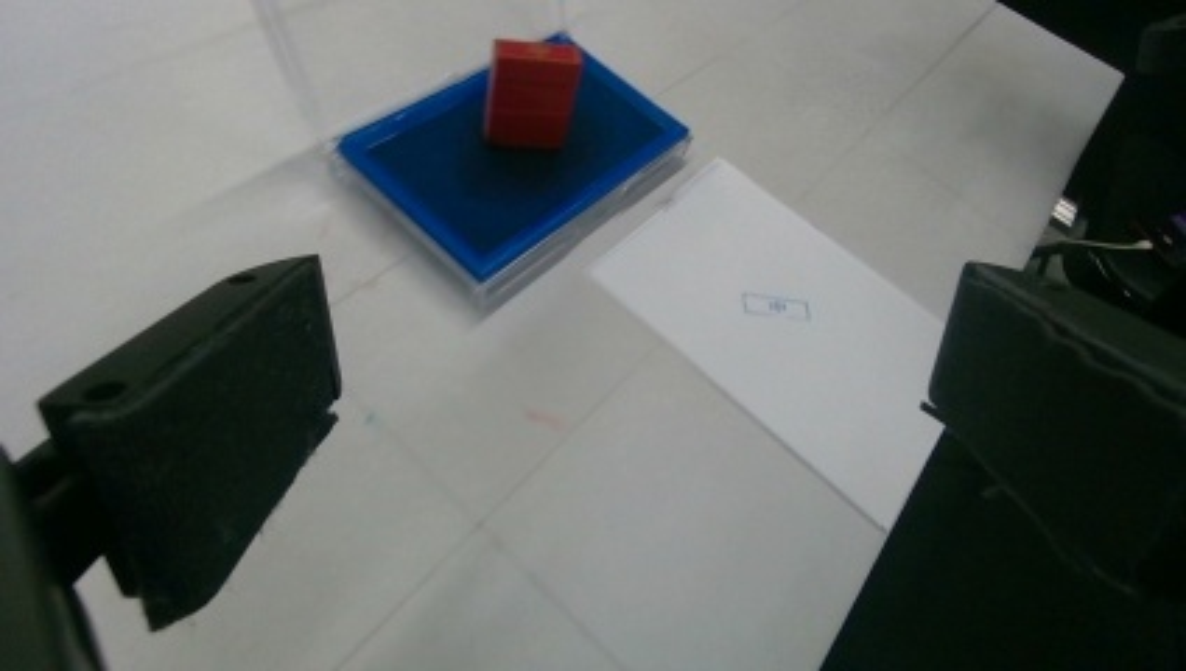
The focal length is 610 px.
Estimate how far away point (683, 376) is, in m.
0.232
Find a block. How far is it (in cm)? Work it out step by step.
Position in the image: (532, 90)
Edges: (526, 147), (540, 39)
Span in pixels = √((540 − 526)² + (147 − 39)²) = 109 px
True span ≈ 4.2 cm
Distance from the camera = focal length × true span ÷ span in pixels = 610 × 4.2 ÷ 109 = 23.5 cm
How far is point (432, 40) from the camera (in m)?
0.297
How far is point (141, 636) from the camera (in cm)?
15.6
